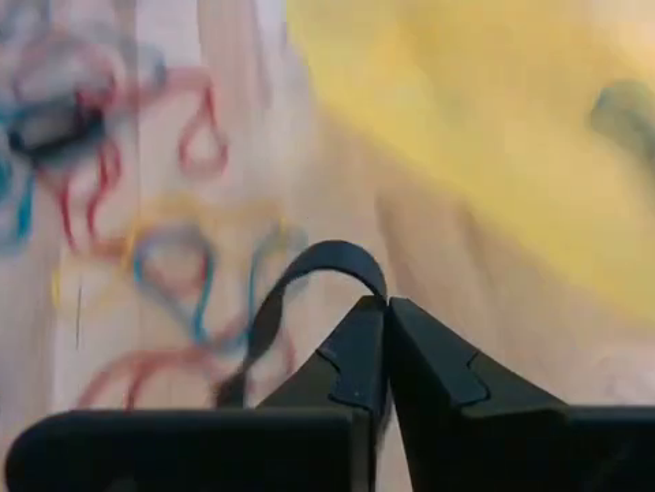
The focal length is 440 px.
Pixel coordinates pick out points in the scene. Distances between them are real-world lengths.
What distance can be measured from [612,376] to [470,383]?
0.182m

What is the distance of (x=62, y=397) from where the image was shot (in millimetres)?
223

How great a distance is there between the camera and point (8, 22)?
0.336 m

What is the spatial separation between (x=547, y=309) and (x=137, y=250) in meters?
0.219

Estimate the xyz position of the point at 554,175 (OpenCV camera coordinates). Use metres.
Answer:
(0.128, -0.039, 0.242)

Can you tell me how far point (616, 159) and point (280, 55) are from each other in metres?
0.218

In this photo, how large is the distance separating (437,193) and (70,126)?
234mm

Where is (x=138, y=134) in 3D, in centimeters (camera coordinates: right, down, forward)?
(-11.8, -7.0, 28.3)

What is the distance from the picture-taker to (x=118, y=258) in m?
0.249

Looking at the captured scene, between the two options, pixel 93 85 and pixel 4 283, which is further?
pixel 93 85

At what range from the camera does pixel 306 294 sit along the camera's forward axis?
0.232 metres

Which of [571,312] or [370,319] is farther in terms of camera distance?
[571,312]

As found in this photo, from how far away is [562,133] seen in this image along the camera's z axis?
252mm

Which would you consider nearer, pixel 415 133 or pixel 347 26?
pixel 415 133

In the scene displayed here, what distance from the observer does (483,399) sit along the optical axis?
2.35 inches

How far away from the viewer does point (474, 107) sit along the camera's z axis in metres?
0.265

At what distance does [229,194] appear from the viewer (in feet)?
0.851
